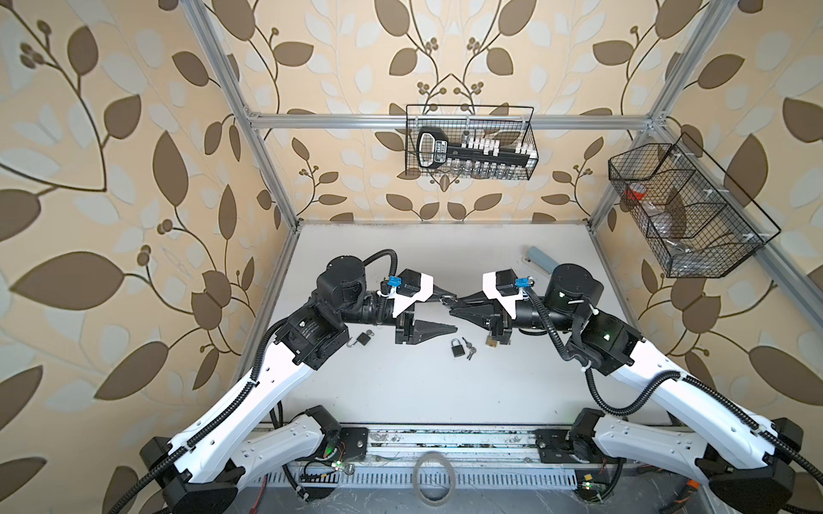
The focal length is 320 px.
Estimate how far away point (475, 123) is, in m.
0.921
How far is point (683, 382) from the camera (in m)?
0.431
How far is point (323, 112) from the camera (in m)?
0.937
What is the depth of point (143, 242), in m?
0.617
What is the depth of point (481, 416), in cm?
79.7
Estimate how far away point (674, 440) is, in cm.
51.7
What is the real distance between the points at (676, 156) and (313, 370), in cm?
98.5
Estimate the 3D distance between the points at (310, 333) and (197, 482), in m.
0.208
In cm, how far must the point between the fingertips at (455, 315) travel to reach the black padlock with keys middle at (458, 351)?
39.8
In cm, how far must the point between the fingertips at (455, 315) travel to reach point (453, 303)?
2.4
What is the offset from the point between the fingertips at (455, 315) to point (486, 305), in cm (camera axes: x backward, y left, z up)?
2.0, -4.8, 1.9
